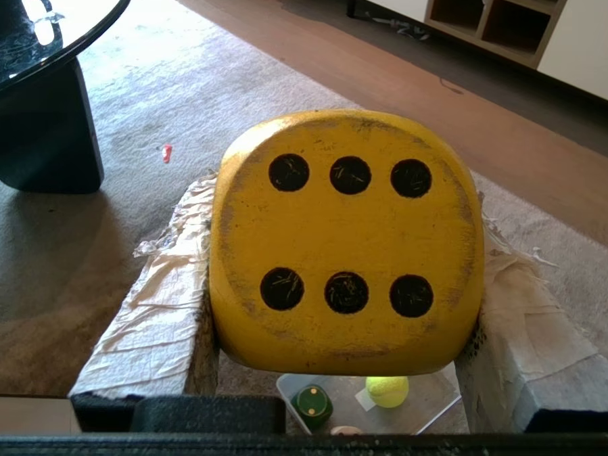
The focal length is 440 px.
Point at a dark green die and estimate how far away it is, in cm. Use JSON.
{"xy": [311, 404], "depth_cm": 65.7}
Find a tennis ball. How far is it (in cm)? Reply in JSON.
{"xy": [387, 392], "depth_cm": 66.6}
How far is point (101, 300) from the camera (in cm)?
84.0
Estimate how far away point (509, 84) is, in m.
1.35
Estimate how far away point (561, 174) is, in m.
1.08
